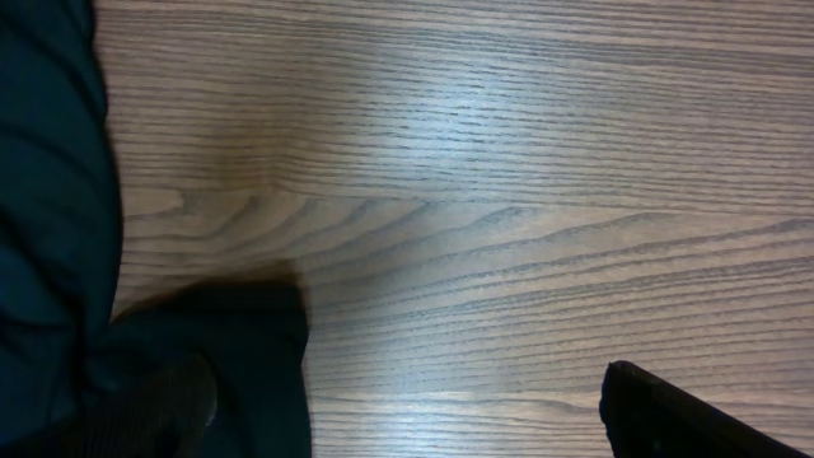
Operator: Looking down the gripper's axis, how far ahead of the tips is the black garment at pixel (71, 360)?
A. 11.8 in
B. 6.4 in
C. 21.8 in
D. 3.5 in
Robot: D. 3.5 in
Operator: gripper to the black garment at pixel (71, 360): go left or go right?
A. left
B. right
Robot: A. left
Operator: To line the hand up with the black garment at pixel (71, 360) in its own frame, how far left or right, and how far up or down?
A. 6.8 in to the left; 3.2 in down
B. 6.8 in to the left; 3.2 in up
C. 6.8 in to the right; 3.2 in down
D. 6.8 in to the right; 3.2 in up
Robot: A. 6.8 in to the left; 3.2 in down
